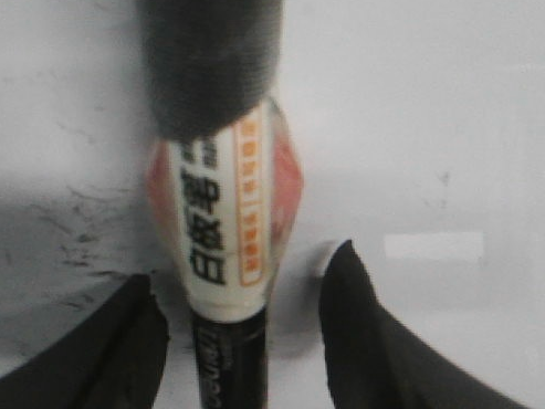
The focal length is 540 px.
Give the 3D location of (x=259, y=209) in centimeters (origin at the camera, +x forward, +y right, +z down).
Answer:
(8.3, -0.2, 0.1)

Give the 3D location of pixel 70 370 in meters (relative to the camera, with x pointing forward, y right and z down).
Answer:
(0.080, -0.030, 0.025)

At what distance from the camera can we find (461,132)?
0.106 metres

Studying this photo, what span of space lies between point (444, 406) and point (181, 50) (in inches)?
2.41

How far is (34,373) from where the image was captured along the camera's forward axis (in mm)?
80

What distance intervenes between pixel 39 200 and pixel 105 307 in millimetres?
28

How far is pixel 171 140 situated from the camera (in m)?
0.079

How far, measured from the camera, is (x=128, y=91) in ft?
0.320

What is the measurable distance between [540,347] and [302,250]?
0.070m

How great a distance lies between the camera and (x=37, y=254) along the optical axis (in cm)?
11.8

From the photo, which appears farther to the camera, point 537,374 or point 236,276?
point 537,374

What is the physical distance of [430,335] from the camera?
0.138 meters

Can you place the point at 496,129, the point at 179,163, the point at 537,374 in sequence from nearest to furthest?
the point at 179,163 < the point at 496,129 < the point at 537,374

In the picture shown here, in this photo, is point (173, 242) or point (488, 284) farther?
point (488, 284)

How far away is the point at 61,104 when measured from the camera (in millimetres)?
98

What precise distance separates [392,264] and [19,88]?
8.6 cm

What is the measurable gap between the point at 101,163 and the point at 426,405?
0.071 metres

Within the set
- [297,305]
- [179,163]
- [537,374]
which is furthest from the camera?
[537,374]

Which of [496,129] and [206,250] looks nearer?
[206,250]

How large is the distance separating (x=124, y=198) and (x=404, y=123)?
0.058 meters

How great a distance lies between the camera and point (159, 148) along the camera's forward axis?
0.083 meters

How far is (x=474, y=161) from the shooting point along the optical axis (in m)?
0.110

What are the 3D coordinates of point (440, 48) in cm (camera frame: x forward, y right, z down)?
(9.7, 2.9, -2.7)
